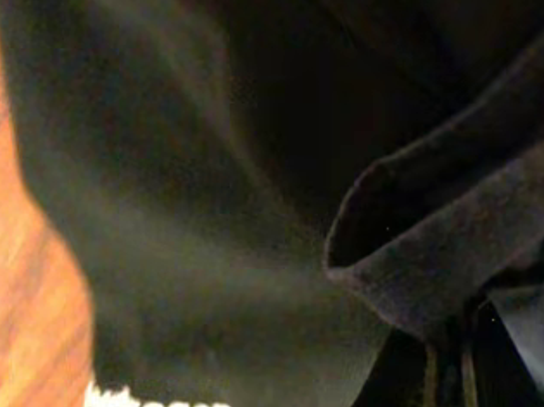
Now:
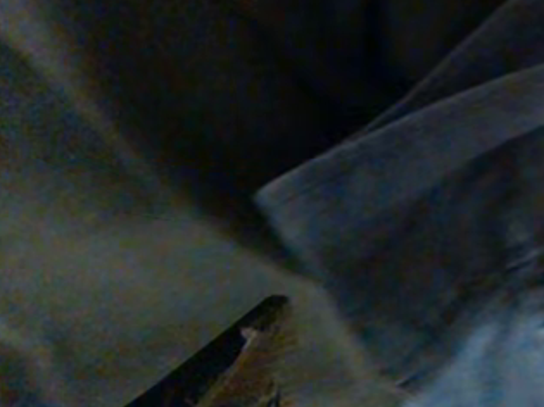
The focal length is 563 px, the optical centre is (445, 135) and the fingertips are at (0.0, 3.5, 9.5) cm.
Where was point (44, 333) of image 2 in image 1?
[133, 303]
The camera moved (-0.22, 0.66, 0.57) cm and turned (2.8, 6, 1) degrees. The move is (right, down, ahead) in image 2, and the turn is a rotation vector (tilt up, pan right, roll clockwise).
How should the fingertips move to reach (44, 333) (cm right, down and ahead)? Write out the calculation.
In image 1: (133, 303)
Lens distortion: small, but the point shifts too little to triangulate reliably
Depth ≈ 13.0 cm
Right of the camera ≈ -9.4 cm
Down from the camera ≈ 4.7 cm
From the fingertips = (right, down, depth) − fingertips = (-9.4, 4.7, 13.0) − (0.0, 3.5, 9.5) = (-9.4, 1.2, 3.5) cm
Between the fingers? no
